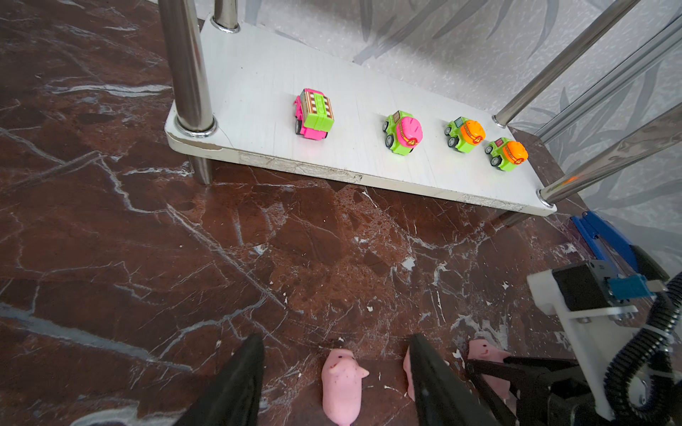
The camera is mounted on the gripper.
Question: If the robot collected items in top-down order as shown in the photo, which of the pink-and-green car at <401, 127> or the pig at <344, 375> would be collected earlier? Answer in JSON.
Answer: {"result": "the pink-and-green car"}

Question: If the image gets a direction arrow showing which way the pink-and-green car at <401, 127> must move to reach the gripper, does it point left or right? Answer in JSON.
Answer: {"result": "left"}

